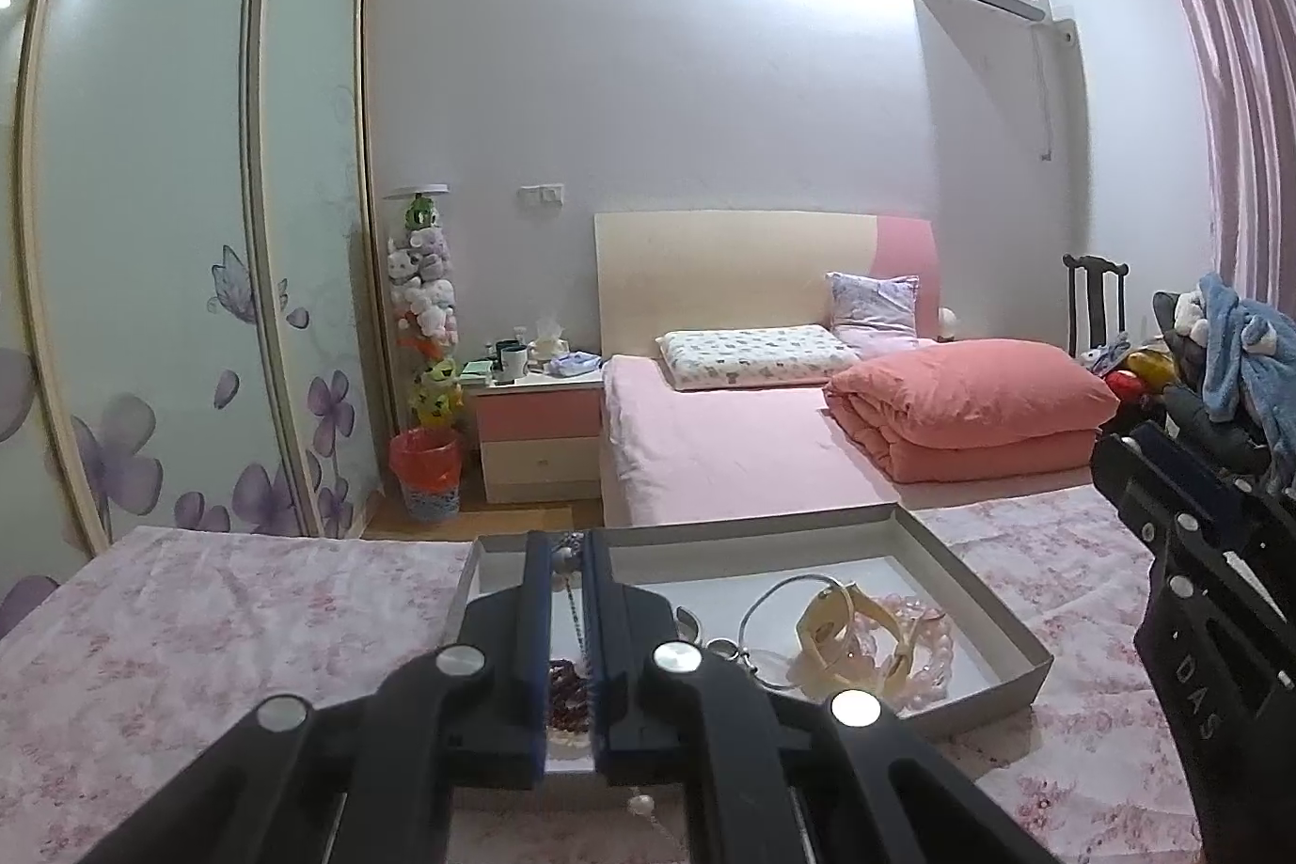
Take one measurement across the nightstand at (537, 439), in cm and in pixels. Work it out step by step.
Real span ≈ 45.9 cm
Edge pixels: (534, 372), (540, 501)
Span in pixels = √((540 − 534)² + (501 − 372)²) = 129 px
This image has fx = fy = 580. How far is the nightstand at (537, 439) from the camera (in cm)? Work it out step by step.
Distance from the camera = focal length × real span / span in pixels = 580 × 45.9 / 129 = 206.4 cm
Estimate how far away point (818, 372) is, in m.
1.737
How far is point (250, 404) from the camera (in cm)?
131.2
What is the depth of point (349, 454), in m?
1.885
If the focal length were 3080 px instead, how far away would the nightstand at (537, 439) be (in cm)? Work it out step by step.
Distance from the camera = focal length × real span / span in pixels = 3080 × 45.9 / 129 = 1095.9 cm
